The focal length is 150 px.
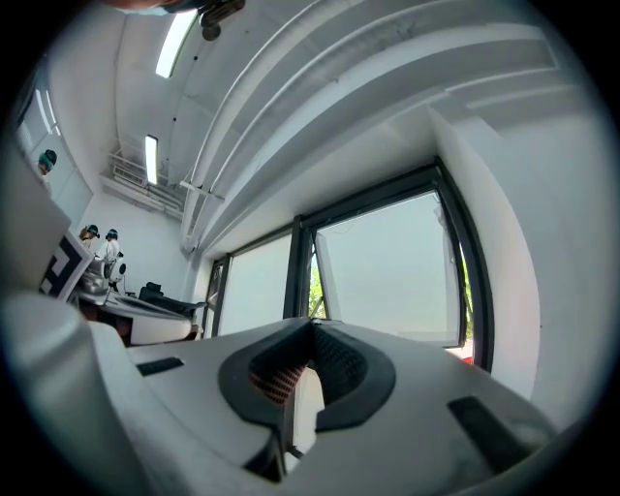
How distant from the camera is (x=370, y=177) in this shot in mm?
682

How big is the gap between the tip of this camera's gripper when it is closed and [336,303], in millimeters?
922

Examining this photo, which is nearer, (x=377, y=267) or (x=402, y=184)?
(x=402, y=184)

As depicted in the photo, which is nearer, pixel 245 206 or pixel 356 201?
pixel 356 201

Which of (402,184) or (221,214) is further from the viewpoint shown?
(221,214)

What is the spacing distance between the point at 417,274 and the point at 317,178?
0.711 meters

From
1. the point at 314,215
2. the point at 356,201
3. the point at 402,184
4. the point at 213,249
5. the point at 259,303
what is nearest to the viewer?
the point at 402,184

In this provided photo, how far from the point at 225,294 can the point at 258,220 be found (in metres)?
1.544

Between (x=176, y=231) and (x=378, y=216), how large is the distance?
415.4 cm

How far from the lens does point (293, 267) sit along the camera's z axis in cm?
90.7

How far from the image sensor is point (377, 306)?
0.763m

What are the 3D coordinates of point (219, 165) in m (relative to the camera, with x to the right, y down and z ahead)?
(-0.697, -0.608, 0.921)

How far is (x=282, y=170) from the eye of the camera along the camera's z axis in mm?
827

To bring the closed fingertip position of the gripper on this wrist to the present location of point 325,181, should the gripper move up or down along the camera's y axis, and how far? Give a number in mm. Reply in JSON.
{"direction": "up", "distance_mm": 389}

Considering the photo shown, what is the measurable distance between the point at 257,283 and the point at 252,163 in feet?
3.693

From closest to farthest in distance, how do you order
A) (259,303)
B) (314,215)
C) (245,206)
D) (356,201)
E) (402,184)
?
(402,184) → (356,201) → (314,215) → (245,206) → (259,303)

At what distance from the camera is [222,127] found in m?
0.621

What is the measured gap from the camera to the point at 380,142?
49.5 cm

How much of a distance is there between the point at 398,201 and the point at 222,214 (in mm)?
1562

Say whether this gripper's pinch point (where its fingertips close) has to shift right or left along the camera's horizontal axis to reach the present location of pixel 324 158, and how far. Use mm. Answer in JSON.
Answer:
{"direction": "right", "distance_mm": 65}

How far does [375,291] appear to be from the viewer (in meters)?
0.777

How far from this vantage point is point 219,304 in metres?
1.888

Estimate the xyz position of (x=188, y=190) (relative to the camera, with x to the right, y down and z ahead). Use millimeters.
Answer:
(-1179, -526, 1110)

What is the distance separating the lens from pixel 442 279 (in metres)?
0.553

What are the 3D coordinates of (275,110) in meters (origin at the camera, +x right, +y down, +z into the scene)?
(-0.172, -0.650, 0.549)

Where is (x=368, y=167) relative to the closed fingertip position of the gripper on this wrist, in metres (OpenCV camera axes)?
(0.280, -0.425, 0.515)

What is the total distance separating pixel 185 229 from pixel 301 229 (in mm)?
2154
